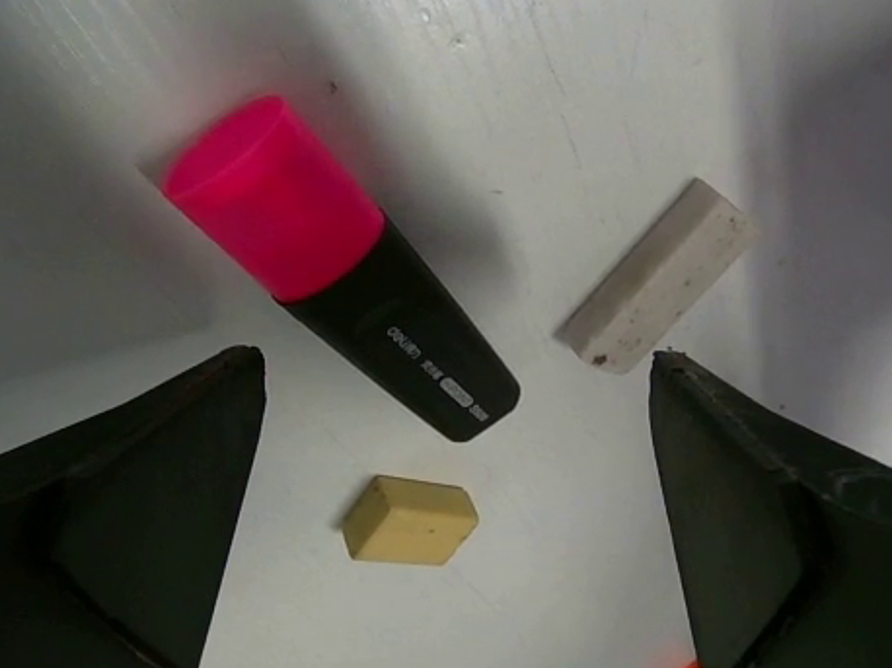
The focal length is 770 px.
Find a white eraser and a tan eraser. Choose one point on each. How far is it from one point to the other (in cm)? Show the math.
White eraser: pixel (657, 273), depth: about 19.0 cm
Tan eraser: pixel (413, 517), depth: about 21.0 cm
Offset in the image plane: about 9.1 cm
Depth offset = 21.0 - 19.0 = 2.0 cm
Distance = sqrt(offset in the image plane^2 + depth offset^2) = sqrt(9.1^2 + 2.0^2) = 9.3 cm
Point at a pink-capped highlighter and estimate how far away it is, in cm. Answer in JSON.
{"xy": [339, 267], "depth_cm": 14.5}
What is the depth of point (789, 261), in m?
0.227
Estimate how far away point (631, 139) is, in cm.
17.5
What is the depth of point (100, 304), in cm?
14.7
